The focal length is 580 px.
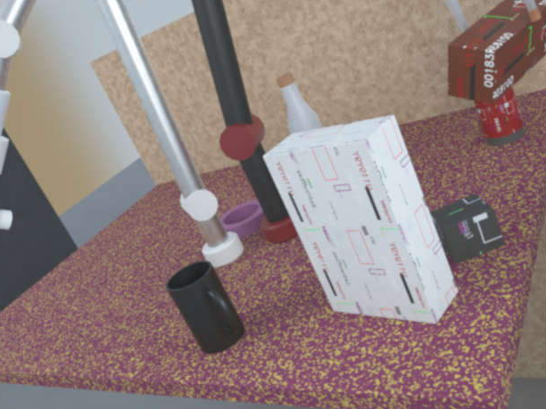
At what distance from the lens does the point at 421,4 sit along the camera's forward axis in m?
1.137

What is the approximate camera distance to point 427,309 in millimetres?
628

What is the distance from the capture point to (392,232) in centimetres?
59.8

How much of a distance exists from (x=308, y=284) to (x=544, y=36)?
46.9 centimetres

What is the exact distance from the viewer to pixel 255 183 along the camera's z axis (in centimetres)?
96.1

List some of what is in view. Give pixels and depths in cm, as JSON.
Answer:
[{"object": "mug", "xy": [205, 306], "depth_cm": 73.5}, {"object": "box", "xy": [467, 228], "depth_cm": 70.1}]

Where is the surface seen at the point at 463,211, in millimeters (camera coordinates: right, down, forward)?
(234, 9, 717)

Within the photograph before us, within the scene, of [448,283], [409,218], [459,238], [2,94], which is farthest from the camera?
[2,94]

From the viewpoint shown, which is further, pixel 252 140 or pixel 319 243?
pixel 252 140

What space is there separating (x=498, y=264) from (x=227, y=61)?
0.484 meters

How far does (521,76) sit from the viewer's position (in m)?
0.783

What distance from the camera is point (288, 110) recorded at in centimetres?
107.6

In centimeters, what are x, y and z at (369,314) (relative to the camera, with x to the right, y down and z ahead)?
(11.6, 13.2, 69.4)

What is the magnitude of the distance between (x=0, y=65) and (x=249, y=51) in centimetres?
66.0

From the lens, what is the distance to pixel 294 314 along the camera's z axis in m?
0.768

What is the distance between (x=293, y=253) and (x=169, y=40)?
77.1 cm

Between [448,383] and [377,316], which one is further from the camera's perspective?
[377,316]

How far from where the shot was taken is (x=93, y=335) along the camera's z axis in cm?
96.8
